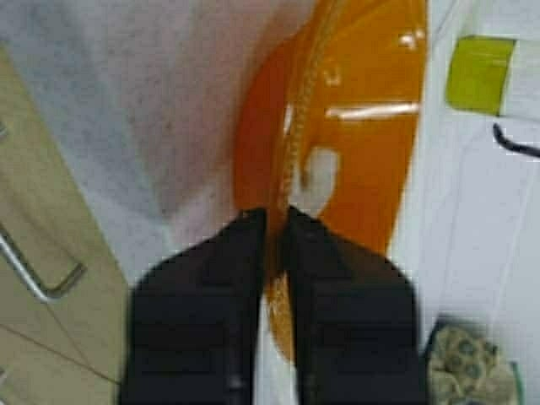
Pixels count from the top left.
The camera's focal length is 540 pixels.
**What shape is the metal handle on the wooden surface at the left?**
A bar with a bent end

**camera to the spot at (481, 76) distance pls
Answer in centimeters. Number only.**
56.1

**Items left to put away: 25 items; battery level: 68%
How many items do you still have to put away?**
25 items

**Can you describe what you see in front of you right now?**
Your dark gripper fingers are at a shiny, translucent orange object with a raised edge, beside a pale counter with wooden fronts and metal handles at the left, and a white surface at the right holding a white item with a yellow-green end and a patterned cloth-like item.

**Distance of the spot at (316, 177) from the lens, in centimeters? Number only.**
27.4

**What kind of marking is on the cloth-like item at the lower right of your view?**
Dark blotches or spots

